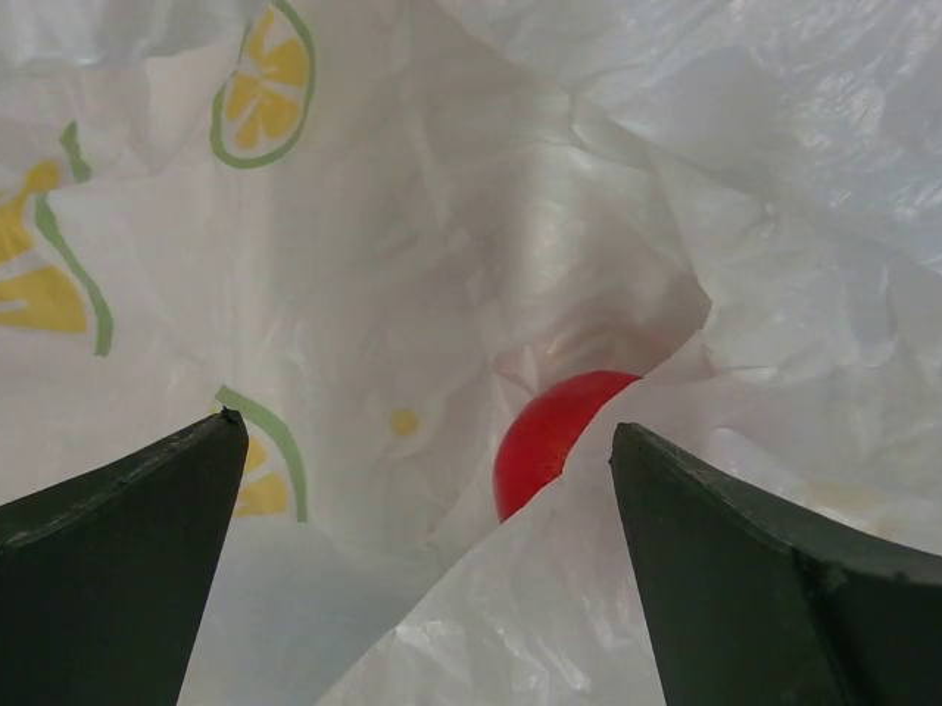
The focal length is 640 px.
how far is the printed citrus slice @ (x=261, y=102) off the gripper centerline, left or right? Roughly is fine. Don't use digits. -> Three inches left.
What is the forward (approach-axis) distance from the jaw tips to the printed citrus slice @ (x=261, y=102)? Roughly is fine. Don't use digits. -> Six inches.
